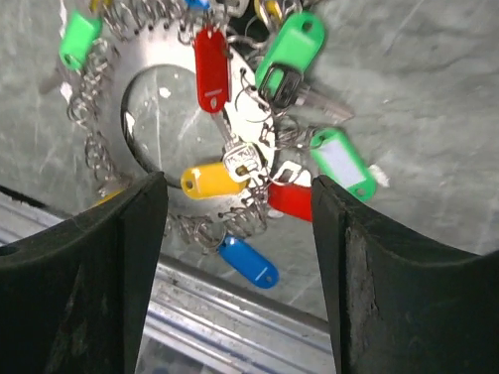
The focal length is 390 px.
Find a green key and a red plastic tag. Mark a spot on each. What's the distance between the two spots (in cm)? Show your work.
Green key: at (299, 42), depth ≈ 20.3 cm
Red plastic tag: at (210, 44), depth ≈ 21.5 cm
Gap in the image plane ≈ 4.7 cm
Depth gap = 21.5 - 20.3 = 1.2 cm
Distance = sqrt(gap in the image plane^2 + depth gap^2) = sqrt(4.7^2 + 1.2^2) = 4.9 cm
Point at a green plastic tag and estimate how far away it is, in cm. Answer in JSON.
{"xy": [82, 31], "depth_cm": 25.9}
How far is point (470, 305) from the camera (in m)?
0.04
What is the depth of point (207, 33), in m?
0.22
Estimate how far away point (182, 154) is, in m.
0.27
